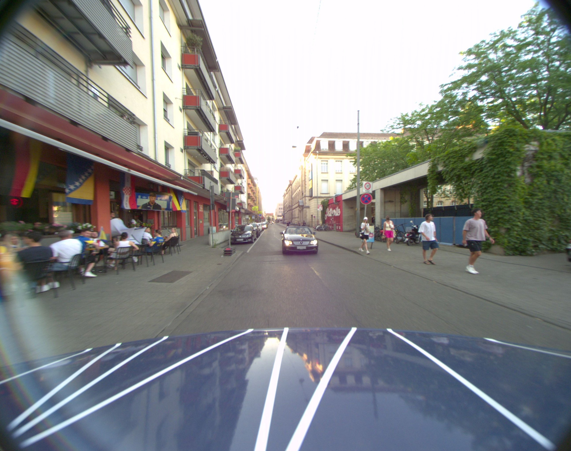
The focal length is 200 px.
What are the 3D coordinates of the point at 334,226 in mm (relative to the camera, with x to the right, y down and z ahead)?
(7220, -133, 29916)

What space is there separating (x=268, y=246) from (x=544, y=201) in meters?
13.2

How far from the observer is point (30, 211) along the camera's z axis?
32.9ft

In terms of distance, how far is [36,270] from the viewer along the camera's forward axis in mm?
3713

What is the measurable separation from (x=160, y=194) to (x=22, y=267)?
7934mm

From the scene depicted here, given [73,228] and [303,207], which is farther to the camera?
[303,207]

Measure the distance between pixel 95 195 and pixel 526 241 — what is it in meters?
16.4

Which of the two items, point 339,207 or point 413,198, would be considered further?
point 339,207

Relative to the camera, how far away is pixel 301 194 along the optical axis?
189 ft

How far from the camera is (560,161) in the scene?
812 cm

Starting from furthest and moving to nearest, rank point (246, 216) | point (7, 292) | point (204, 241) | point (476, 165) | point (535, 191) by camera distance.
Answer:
point (246, 216) → point (204, 241) → point (476, 165) → point (535, 191) → point (7, 292)

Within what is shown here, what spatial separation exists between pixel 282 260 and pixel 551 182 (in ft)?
37.0

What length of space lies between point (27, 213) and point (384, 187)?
72.6 feet

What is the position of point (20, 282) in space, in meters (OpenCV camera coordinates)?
(-4.76, 0.98, 3.59)

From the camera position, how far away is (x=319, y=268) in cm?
713

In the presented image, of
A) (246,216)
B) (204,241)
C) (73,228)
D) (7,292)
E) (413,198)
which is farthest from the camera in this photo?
(246,216)

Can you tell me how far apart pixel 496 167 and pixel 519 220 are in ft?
7.29

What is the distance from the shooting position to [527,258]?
7888 millimetres

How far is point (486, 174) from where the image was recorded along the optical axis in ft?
27.8

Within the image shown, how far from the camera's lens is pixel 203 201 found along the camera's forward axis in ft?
59.9

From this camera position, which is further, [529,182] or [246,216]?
[246,216]

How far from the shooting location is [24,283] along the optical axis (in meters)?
3.65

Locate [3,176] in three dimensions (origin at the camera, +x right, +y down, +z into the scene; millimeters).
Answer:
(-6248, -1132, 4418)
